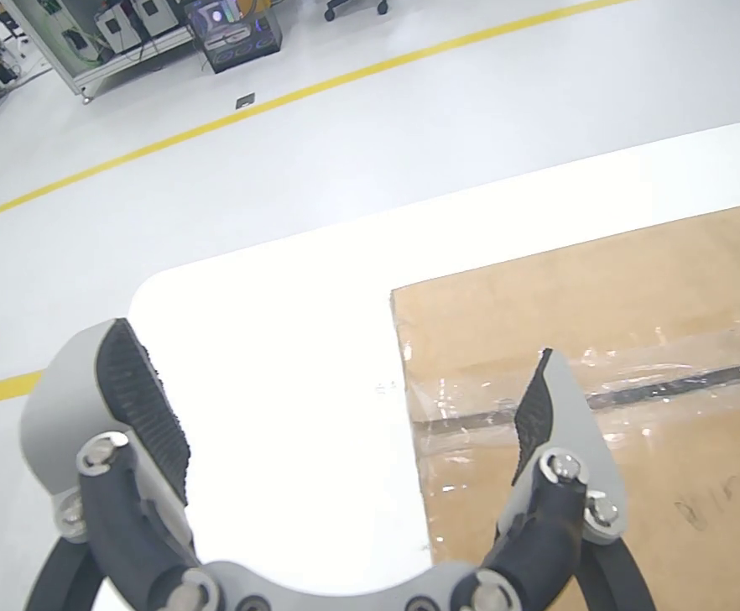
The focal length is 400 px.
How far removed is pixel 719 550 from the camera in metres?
0.186

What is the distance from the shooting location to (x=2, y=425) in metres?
1.332

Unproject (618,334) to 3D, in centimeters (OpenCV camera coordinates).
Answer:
(15.8, 1.8, 26.0)

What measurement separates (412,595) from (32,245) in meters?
2.643

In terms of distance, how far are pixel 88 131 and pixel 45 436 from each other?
10.833ft

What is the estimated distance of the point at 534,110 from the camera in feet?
5.336

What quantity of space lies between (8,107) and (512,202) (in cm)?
478.8

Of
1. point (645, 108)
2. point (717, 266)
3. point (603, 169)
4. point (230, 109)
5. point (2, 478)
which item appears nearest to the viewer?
point (717, 266)

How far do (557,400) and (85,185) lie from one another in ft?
9.012

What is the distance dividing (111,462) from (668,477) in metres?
0.256

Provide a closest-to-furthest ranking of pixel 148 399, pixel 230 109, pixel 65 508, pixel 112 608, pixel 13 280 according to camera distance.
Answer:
pixel 65 508 < pixel 148 399 < pixel 112 608 < pixel 13 280 < pixel 230 109

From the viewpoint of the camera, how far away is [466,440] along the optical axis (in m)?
0.248

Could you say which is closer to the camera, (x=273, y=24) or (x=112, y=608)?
(x=112, y=608)

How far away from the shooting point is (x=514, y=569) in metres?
0.067

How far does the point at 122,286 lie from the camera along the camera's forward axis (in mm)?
1607

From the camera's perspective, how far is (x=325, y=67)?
222.0 cm

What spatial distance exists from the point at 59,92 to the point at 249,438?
4143mm

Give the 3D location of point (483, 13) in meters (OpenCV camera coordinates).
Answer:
(0.589, -1.511, 2.153)

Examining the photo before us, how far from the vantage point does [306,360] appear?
495mm

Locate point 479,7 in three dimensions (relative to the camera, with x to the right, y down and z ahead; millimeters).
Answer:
(581, -1584, 2205)

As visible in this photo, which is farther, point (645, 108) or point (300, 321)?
point (645, 108)

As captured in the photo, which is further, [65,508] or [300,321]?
[300,321]

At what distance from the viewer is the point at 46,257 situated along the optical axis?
187.4 cm
